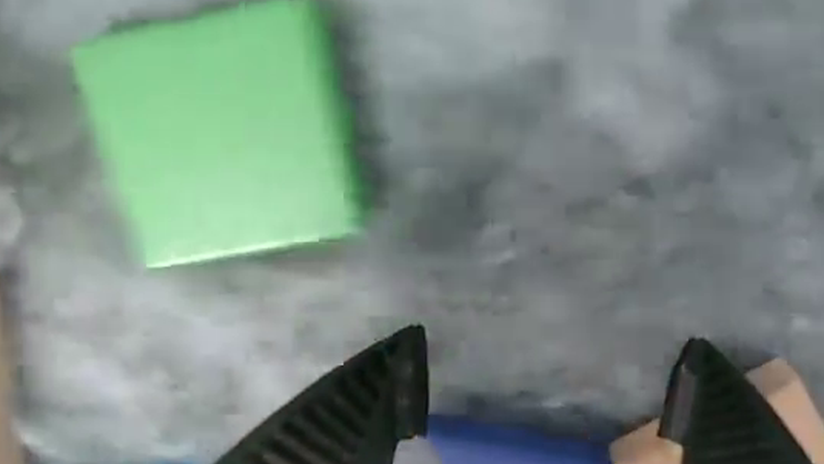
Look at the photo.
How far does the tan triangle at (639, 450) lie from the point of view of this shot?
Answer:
12.8 cm
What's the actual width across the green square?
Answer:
3.7 cm
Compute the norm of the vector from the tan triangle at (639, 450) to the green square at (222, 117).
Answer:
9.1 cm
